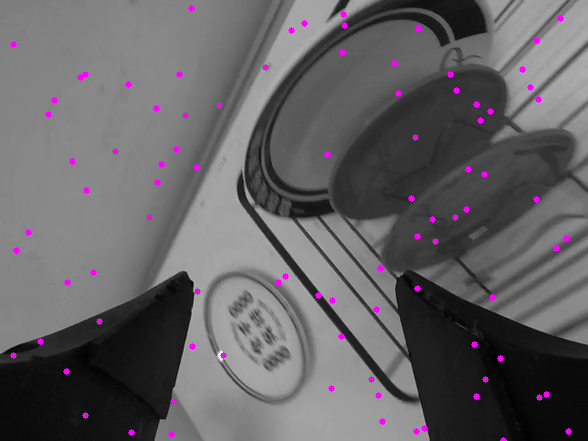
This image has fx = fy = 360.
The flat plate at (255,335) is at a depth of 0.53 m.
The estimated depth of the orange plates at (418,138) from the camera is 0.26 m.
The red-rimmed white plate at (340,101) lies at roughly 0.23 m from the camera.
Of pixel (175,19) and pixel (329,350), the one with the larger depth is pixel (329,350).
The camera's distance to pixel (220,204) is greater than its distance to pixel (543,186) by 0.29 m.
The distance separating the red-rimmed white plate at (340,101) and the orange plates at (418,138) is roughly 0.07 m.
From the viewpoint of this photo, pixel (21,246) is 0.48 m away.
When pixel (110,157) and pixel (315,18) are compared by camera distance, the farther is pixel (110,157).
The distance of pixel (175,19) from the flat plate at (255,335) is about 0.42 m.
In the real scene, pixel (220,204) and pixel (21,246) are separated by 0.27 m, point to point.
